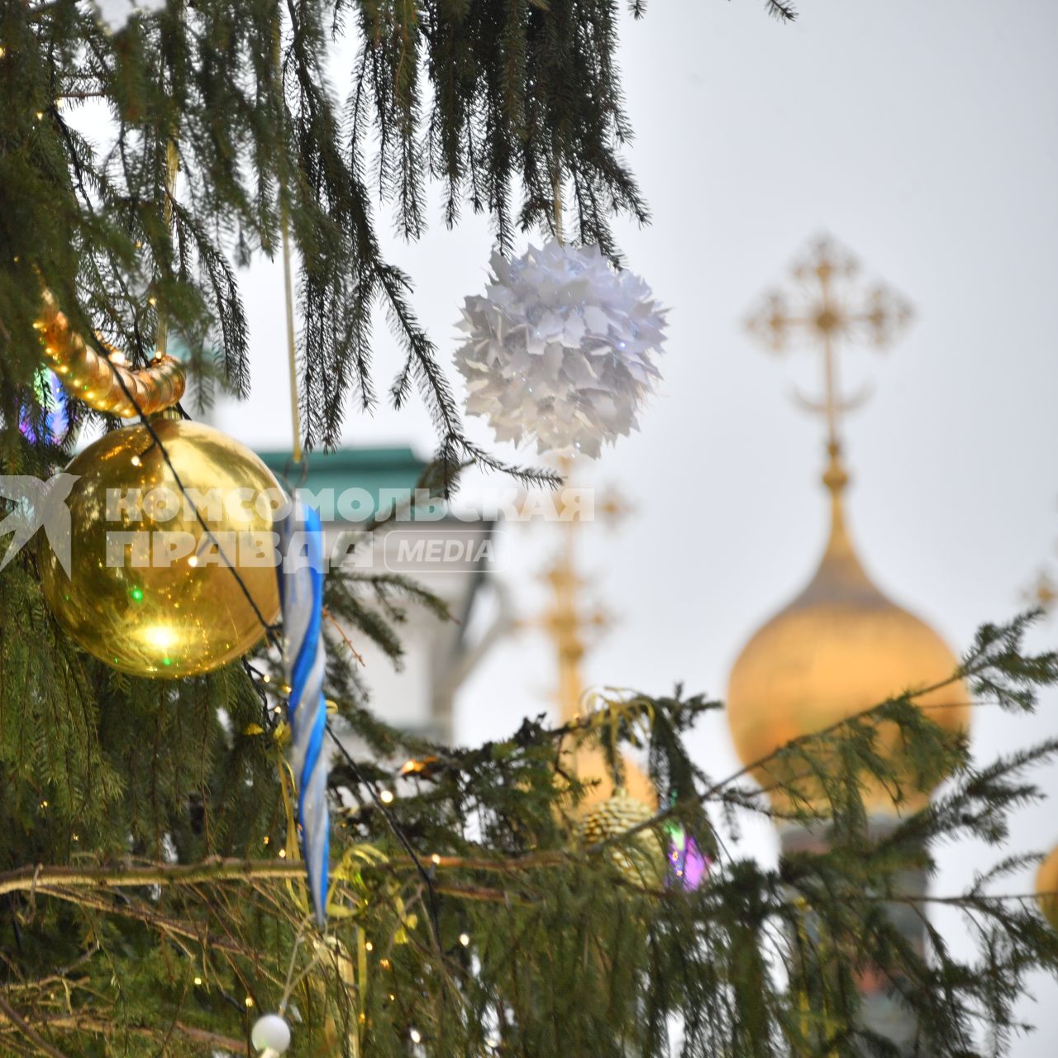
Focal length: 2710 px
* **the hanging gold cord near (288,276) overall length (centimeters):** 28
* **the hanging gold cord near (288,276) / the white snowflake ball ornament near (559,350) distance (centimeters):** 21
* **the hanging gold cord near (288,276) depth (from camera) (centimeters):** 173
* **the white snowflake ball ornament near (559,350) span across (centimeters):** 14
